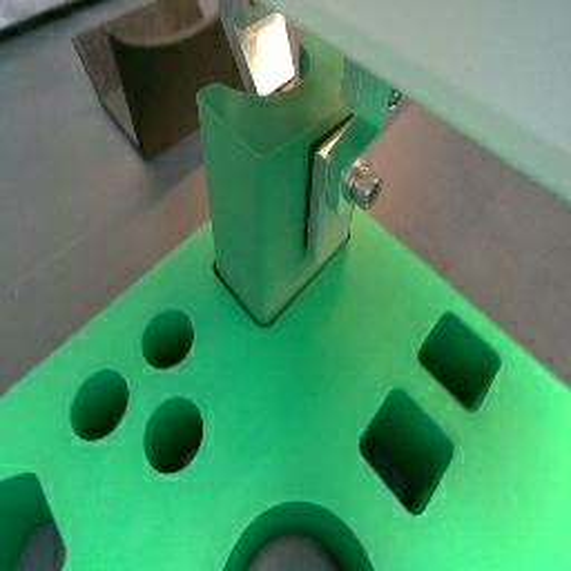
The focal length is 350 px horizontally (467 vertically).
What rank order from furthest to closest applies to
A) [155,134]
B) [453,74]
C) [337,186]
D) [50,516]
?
1. [155,134]
2. [50,516]
3. [337,186]
4. [453,74]

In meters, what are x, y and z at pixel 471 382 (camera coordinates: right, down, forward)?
(0.092, 0.034, 0.166)

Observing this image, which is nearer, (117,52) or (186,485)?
(186,485)

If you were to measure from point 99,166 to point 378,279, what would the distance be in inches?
9.14

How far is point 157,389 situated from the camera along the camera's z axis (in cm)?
14.3

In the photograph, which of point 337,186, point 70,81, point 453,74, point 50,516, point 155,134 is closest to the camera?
point 453,74

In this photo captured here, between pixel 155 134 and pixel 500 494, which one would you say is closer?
pixel 500 494

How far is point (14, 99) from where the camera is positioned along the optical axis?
31.9 cm

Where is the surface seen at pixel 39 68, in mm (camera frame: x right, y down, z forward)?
(-236, -163, 341)

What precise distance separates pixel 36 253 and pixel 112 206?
2.17 inches

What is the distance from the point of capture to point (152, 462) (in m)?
0.140

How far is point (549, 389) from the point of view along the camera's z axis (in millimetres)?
142

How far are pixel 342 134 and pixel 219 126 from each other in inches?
1.57

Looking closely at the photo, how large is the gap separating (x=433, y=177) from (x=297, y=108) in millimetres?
192

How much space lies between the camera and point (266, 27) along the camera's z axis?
12.7 centimetres

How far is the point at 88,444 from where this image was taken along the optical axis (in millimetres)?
133

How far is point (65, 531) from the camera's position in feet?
0.392

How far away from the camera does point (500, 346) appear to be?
151 mm

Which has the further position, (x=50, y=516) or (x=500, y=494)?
(x=50, y=516)

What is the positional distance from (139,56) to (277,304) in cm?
17.5

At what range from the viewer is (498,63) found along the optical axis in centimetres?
5.7

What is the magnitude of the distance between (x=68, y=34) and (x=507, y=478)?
1.541ft

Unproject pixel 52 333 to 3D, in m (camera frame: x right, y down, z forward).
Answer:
(-0.139, 0.021, 0.212)
